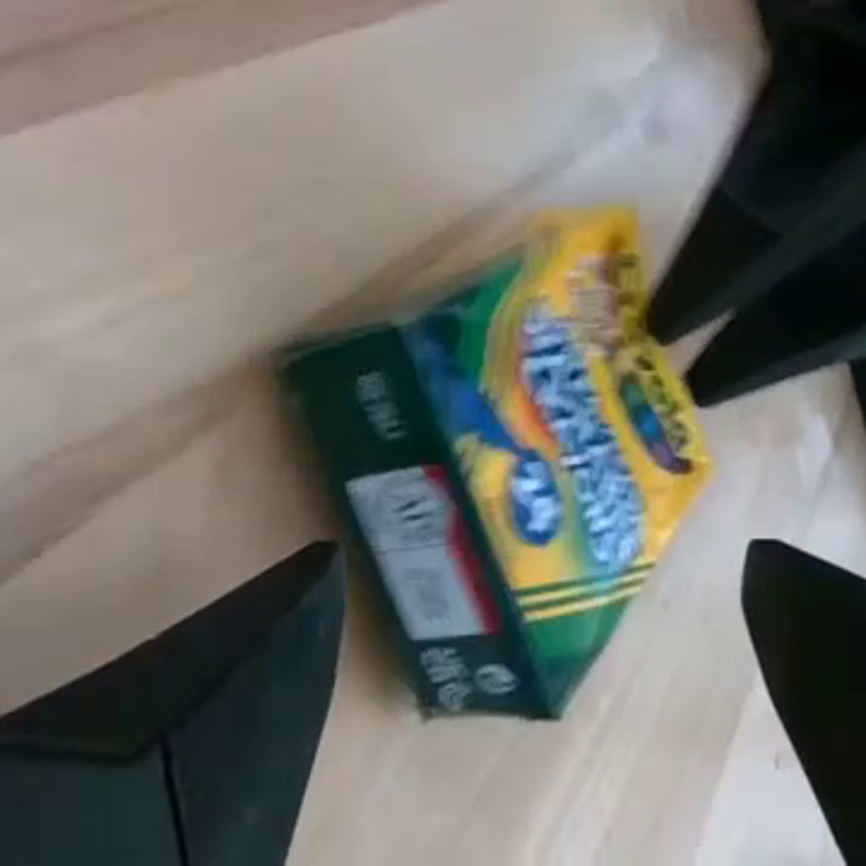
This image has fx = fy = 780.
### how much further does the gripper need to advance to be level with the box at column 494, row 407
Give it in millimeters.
31 mm

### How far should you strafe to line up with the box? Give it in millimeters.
left by 6 mm

